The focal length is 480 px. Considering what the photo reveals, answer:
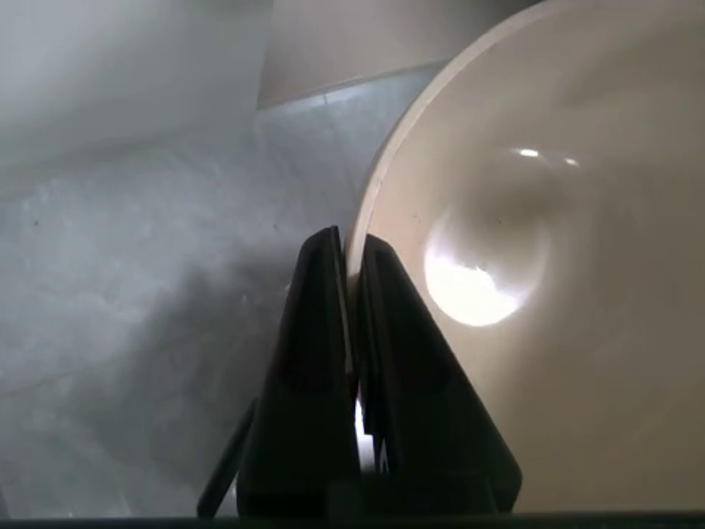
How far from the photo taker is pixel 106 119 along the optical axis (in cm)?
34.8

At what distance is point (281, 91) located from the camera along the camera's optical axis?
1.668ft

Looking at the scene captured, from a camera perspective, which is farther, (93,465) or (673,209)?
(93,465)

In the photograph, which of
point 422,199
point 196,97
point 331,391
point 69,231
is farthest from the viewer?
point 69,231

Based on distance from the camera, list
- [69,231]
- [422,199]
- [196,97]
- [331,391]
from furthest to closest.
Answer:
[69,231], [196,97], [422,199], [331,391]

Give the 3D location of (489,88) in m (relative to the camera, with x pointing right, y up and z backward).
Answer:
(0.036, 0.046, -0.128)

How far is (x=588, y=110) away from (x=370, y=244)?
8.8 centimetres

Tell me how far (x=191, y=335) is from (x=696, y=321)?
58.7cm

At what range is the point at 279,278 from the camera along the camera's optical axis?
661 mm

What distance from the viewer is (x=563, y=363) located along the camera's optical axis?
165 mm

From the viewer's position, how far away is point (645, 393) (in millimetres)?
157

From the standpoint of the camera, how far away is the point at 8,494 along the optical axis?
587 millimetres

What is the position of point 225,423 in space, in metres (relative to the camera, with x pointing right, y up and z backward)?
(-0.182, -0.228, -0.663)

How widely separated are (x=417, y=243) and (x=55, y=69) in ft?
0.777

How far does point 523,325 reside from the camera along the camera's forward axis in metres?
0.168

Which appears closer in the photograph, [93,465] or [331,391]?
[331,391]

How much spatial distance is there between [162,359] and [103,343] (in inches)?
3.12

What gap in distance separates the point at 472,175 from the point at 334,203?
51.9 centimetres

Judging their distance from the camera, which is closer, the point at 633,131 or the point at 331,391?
the point at 331,391

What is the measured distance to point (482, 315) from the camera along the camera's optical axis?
0.167 m

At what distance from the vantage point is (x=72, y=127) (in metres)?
0.337

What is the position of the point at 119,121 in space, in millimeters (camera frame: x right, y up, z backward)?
(-184, 113, -361)

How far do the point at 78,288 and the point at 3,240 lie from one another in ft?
0.349
